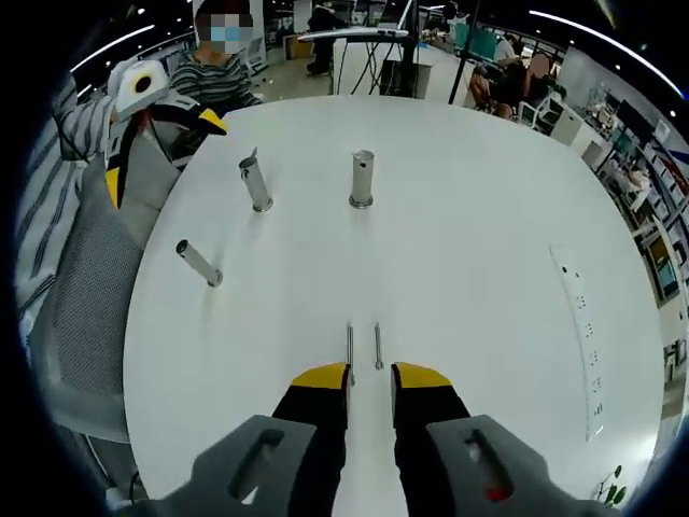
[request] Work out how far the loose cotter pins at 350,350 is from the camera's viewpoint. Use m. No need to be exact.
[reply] Roughly 0.17 meters
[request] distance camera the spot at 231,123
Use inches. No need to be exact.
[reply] Roughly 14 inches
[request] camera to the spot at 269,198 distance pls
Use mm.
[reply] Roughly 241 millimeters
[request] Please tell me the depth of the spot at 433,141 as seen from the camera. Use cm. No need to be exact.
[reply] Roughly 33 centimeters
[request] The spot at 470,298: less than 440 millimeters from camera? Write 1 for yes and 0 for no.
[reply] 1
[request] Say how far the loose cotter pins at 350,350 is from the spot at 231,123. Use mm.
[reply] Roughly 492 millimeters
